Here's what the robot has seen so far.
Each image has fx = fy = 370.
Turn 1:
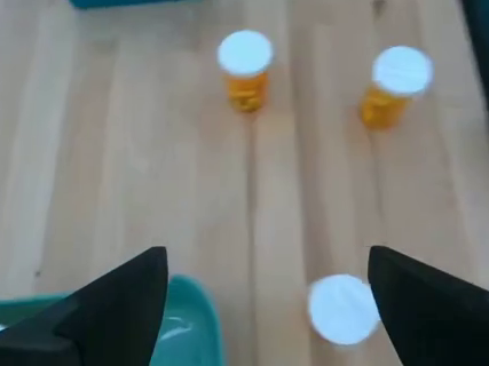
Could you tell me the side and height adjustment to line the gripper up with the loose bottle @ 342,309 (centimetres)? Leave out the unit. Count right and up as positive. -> (+5.8, -9.3)
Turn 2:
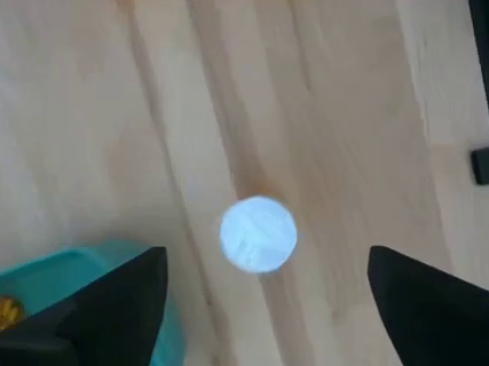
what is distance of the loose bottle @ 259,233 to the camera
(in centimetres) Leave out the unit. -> 21.5
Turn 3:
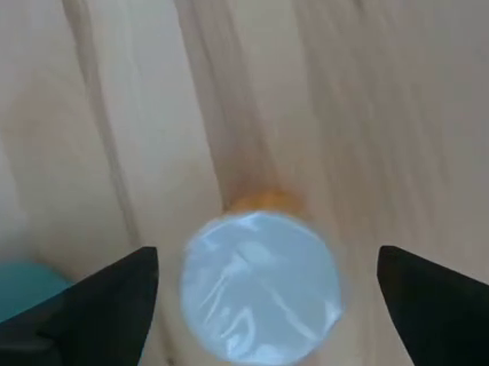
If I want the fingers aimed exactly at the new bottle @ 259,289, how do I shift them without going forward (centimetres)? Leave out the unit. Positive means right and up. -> (-0.4, -0.1)
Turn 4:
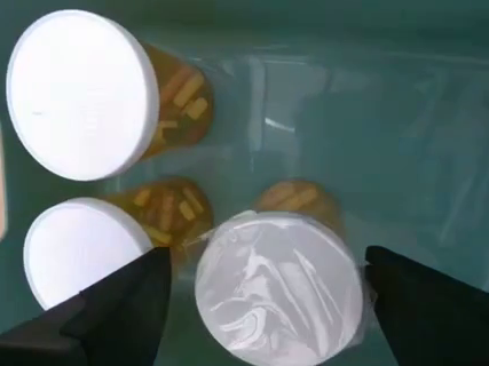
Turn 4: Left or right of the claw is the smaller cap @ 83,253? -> left
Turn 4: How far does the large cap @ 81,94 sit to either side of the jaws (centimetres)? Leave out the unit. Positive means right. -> -5.1
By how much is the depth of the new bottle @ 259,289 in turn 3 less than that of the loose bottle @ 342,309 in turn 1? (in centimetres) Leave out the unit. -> 14.0
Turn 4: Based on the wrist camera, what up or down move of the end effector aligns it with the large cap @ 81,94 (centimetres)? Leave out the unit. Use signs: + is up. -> +4.8
